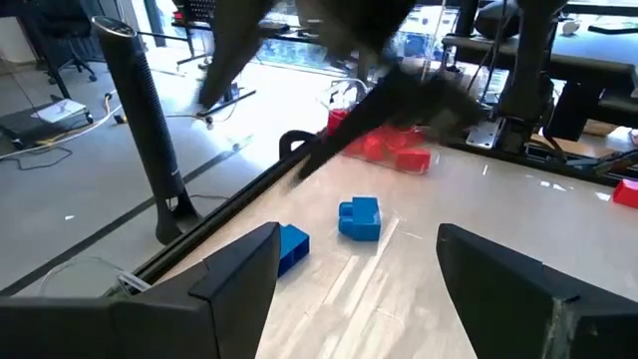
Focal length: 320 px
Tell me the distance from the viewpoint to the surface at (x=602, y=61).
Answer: It's about 0.753 metres away.
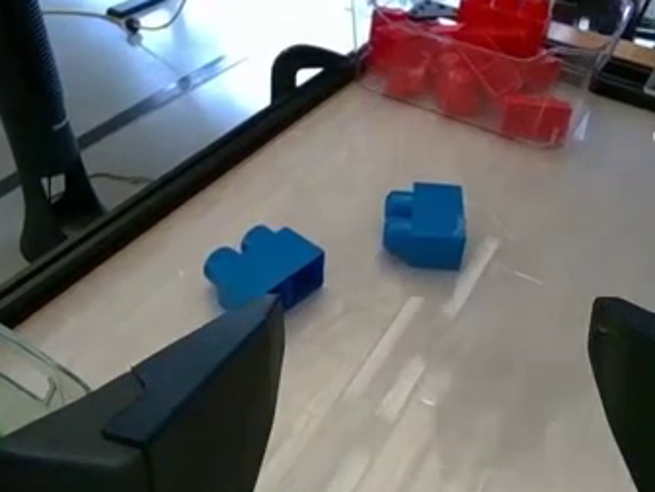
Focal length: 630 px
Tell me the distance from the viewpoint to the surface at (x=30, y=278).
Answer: It's about 0.428 metres away.
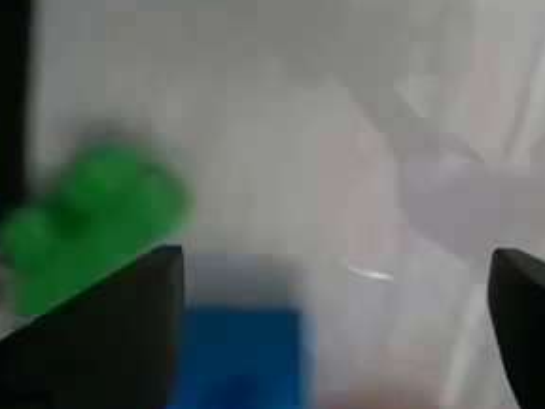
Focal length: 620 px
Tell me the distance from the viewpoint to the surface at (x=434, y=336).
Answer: It's about 0.255 metres away.
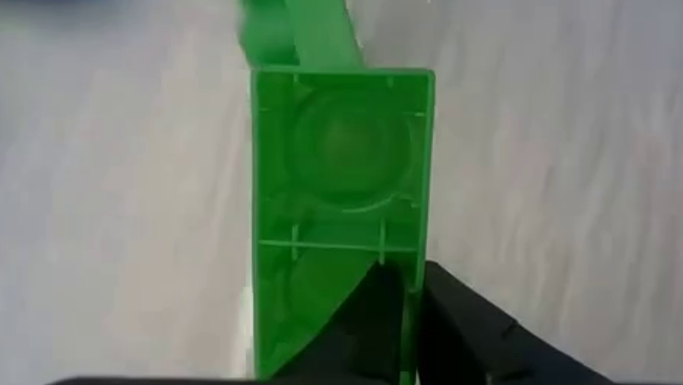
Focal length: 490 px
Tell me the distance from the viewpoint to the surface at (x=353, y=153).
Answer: It's about 0.098 metres away.
